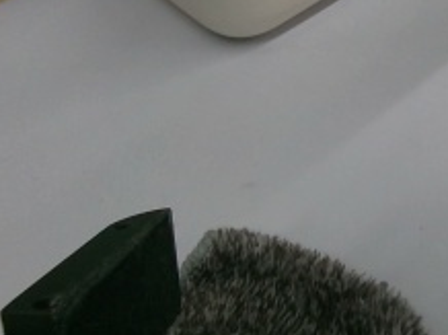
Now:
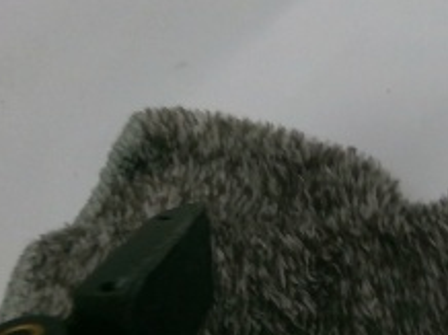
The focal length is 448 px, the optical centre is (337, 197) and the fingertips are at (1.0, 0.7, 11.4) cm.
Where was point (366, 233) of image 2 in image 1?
out of view
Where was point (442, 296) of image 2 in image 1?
out of view
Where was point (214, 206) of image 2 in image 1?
[263, 318]
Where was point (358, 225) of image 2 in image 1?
out of view
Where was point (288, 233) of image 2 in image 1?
out of view
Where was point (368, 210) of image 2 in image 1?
out of view
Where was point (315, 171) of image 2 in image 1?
[351, 301]
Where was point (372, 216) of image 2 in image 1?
out of view
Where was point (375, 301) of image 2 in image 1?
out of view
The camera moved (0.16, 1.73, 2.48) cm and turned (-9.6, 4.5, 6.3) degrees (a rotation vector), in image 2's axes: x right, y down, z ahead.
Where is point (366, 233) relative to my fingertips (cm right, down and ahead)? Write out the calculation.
Same point in image 1: out of view, so can't triangulate
Depth by eye ≈ 12.0 cm
Right of the camera = (x - centre x) · depth / focal length = (366 - 337) · 12.0 / 448 = 0.8 cm
Down from the camera = (y - centre y) · depth / focal length = (233 - 197) · 12.0 / 448 = 1.0 cm
Offset = (right, down, depth) - fingertips = (0.8, 1.0, 12.0) - (1.0, 0.7, 11.4) = (-0.2, 0.3, 0.6) cm
Between the fingers? maybe
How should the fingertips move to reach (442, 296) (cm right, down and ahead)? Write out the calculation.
Same point in image 1: out of view, so can't triangulate
Depth by eye ≈ 10.6 cm
Right of the camera = (x - centre x) · depth / focal length = (442 - 337) · 10.6 / 448 = 2.5 cm
Down from the camera = (y - centre y) · depth / focal length = (296 - 197) · 10.6 / 448 = 2.3 cm
Offset = (right, down, depth) - fingertips = (2.5, 2.3, 10.6) - (1.0, 0.7, 11.4) = (1.5, 1.6, -0.8) cm
Between the fingers? maybe
